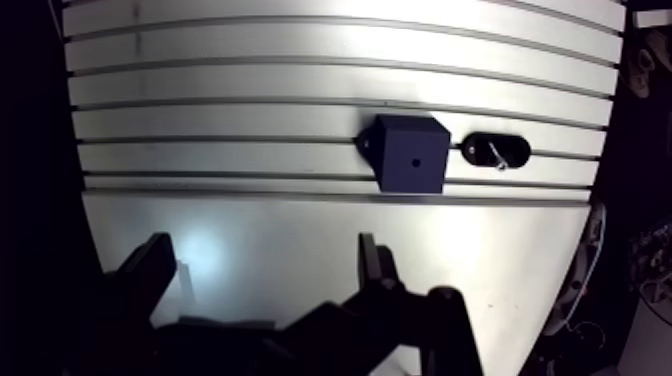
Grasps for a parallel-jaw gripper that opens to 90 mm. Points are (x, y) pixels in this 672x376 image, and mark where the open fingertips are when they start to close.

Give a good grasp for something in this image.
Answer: [[490, 178], [501, 134]]

